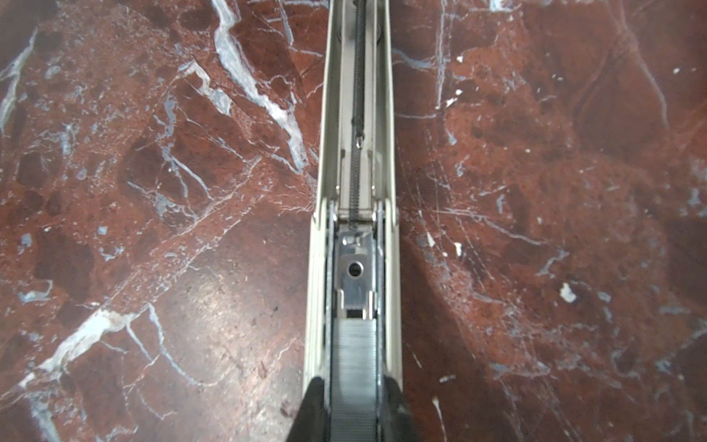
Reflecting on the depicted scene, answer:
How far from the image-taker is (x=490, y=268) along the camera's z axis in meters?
0.119

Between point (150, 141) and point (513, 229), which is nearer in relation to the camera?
point (513, 229)

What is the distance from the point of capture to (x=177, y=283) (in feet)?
0.419

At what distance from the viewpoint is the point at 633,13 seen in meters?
0.134

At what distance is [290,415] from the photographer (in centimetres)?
11.5

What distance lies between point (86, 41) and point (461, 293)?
219 millimetres

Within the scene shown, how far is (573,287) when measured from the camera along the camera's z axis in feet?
0.378

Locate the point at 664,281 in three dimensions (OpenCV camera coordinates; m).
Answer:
(0.115, 0.021, 0.113)

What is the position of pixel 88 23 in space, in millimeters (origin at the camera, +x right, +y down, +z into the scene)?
(-142, -99, 158)

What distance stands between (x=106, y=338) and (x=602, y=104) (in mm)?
229

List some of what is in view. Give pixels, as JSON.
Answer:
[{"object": "pale stapler", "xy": [356, 89]}, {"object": "pusher", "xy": [354, 269]}]

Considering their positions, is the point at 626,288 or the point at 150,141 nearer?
the point at 626,288

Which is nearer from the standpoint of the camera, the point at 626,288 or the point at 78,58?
the point at 626,288

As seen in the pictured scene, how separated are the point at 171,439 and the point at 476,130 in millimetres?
170

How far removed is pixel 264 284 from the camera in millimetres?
125

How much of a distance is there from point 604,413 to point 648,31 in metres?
0.148

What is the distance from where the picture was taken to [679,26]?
0.430 feet

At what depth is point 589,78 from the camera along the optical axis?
130 millimetres
